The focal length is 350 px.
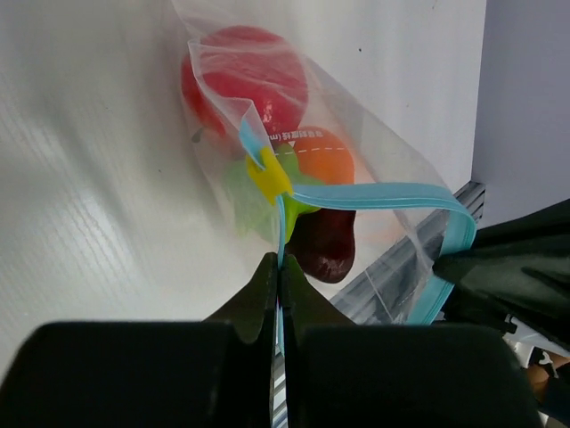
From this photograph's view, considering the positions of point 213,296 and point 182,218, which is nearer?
point 182,218

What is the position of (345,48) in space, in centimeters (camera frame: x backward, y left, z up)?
(-33.2, -5.7, 16.2)

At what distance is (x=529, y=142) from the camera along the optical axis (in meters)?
0.64

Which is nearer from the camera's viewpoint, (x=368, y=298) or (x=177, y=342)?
(x=177, y=342)

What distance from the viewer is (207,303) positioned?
0.29 metres

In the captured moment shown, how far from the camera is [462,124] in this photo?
1.887 feet

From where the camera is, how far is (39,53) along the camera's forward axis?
6.91 inches

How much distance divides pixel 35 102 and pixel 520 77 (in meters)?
0.72

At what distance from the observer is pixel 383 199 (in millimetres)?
139

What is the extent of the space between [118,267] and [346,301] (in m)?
0.29

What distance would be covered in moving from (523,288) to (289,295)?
0.406ft

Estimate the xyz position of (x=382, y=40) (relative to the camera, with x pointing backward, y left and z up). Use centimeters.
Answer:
(-36.9, -10.3, 18.9)

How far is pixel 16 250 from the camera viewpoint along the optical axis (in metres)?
0.19

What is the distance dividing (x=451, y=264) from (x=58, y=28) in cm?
23.1

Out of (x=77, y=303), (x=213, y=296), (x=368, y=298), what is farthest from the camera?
(x=368, y=298)

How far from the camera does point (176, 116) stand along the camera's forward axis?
0.765 ft

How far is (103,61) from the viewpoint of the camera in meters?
0.20

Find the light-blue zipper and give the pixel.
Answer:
[374,194]
